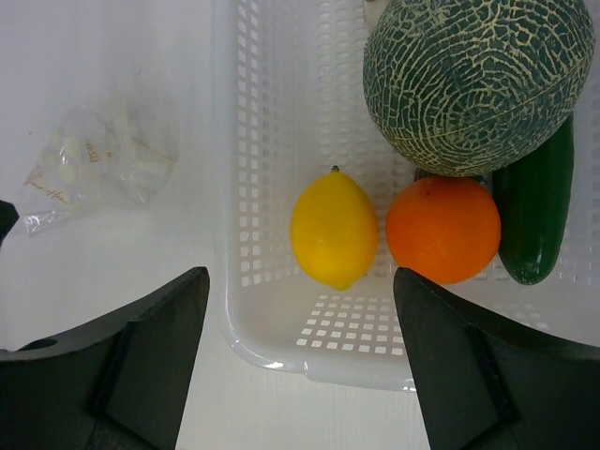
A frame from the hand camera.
Is a small rightward camera yaw a good way to centre the grey-green melon?
yes
To drag the grey-green melon away from the centre of the photo, which way should it be pulled, right or left?
right
Imagine walking toward the camera from a point far beyond both objects along its line of sight. Which would you reach second, the grey-green melon or the lemon?
the grey-green melon
